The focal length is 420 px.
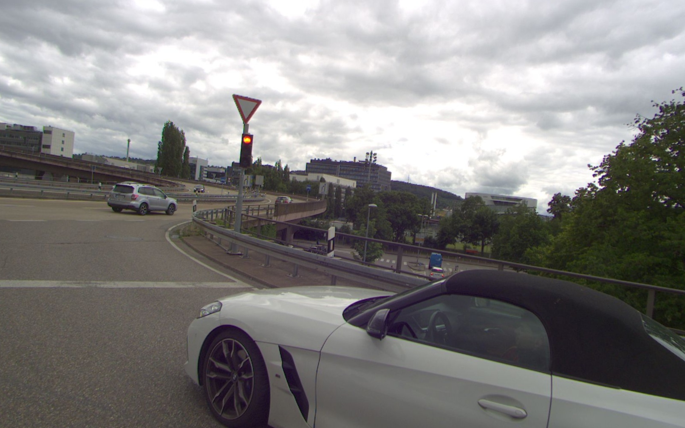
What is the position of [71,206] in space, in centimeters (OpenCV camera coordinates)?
(-1545, -40, 2454)

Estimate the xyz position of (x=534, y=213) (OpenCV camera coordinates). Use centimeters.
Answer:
(2425, -3, 5208)

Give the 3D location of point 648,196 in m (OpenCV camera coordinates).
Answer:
(10.43, -0.56, 13.95)

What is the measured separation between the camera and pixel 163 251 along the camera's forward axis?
1152cm

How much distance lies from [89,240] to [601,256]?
17.7 meters

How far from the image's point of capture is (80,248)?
32.9 ft

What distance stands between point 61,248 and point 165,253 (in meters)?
2.29

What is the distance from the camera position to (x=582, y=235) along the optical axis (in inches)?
875

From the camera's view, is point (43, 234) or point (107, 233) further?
point (107, 233)

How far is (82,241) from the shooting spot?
11.4 m

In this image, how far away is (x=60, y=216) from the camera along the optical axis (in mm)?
17991

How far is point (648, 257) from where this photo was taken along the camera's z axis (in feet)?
44.5

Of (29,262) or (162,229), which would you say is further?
(162,229)

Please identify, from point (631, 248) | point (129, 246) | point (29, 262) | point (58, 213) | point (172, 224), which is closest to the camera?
point (29, 262)

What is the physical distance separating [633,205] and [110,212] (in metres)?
25.8

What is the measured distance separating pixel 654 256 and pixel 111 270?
1809 centimetres

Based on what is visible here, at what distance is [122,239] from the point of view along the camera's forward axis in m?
13.1

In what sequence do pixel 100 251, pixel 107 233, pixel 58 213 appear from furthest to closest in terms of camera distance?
pixel 58 213, pixel 107 233, pixel 100 251

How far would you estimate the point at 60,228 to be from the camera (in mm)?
13678

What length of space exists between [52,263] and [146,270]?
1.58m

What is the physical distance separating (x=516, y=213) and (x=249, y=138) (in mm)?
58118

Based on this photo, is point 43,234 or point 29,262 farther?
point 43,234

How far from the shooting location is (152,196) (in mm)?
25170
